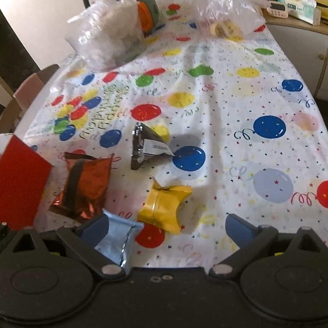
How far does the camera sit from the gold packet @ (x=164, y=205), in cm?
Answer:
20.2 cm
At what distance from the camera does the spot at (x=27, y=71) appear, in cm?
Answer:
234.6 cm
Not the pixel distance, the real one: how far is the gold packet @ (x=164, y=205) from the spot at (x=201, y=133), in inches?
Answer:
4.7 in
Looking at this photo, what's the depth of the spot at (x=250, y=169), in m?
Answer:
0.217 m
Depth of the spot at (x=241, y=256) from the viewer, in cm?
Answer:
6.1 cm
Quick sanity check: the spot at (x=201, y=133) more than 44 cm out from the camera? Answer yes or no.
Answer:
no
